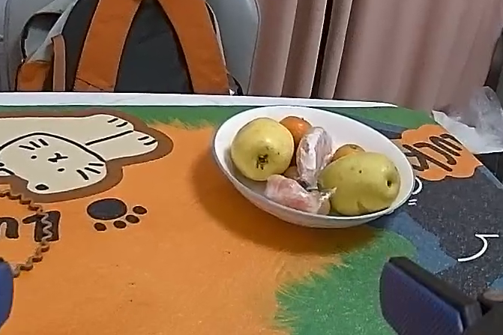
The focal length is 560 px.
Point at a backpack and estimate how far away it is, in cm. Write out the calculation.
Position in the image: (127, 36)
Edge pixels: (24, 28), (217, 32)
Apparent size = sqrt((217 - 24)**2 + (32 - 28)**2) = 193 px
Real size ~ 34.7 cm
Distance from the camera = focal length * real size / apparent size = 560 * 34.7 / 193 = 100.7 cm
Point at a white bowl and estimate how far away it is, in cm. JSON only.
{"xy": [348, 131], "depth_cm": 62.2}
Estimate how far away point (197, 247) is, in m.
0.476
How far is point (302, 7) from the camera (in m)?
1.842
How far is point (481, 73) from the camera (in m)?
2.165
